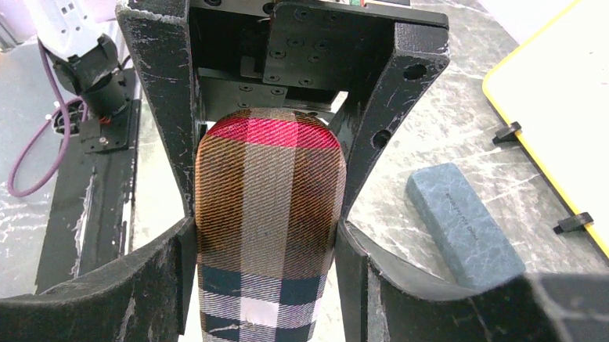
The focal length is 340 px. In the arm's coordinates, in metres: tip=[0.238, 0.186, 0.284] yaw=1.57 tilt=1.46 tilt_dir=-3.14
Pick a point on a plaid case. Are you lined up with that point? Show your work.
Plaid case: pixel (271, 167)
Going straight down, the gripper lands at: (270, 228)
Offset right in the image: about 0.004 m
Offset up in the image: about 0.008 m
Image right, in the arm's axes = (cos(yaw), sin(yaw)) = (cos(1.57), sin(1.57)) = (0.001, 1.000)
Image up, in the arm's axes = (-sin(yaw), cos(yaw)) = (-1.000, 0.001)
Move = offset right * image right + offset up * image up = 0.004 * (0.001, 1.000) + 0.008 * (-1.000, 0.001) = (-0.008, 0.004) m
Target = tip + move = (0.238, 0.186) + (-0.008, 0.004) = (0.230, 0.190) m
Distance to move = sqrt((-0.008)^2 + 0.004^2) = 0.009 m
Lined up (within 0.02 m)? 0.009 < 0.02, so yes
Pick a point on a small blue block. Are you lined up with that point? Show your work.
Small blue block: pixel (483, 260)
Going straight down, the gripper lands at: (270, 228)
Offset right in the image: about 0.217 m
Offset up in the image: about 0.073 m (measured parallel to the ground, though from here the point appears below the landing spot)
Image right, in the arm's axes = (cos(yaw), sin(yaw)) = (cos(1.57), sin(1.57)) = (0.001, 1.000)
Image up, in the arm's axes = (-sin(yaw), cos(yaw)) = (-1.000, 0.001)
Move = offset right * image right + offset up * image up = 0.217 * (0.001, 1.000) + 0.073 * (-1.000, 0.001) = (-0.073, 0.217) m
Target = tip + move = (0.238, 0.186) + (-0.073, 0.217) = (0.165, 0.403) m
Distance to move = sqrt((-0.073)^2 + 0.217^2) = 0.229 m
Lined up (within 0.02 m)? 0.229 >= 0.02, so no
